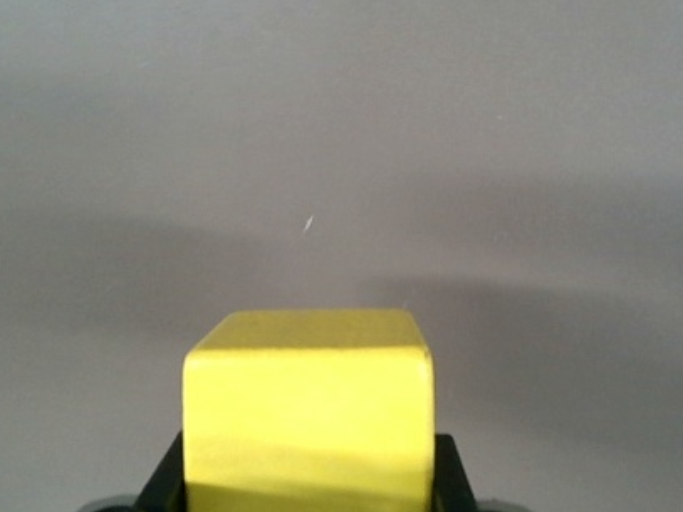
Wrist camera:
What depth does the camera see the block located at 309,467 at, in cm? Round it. 14 cm
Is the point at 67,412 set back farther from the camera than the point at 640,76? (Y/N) Y
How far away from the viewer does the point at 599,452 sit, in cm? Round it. 30 cm
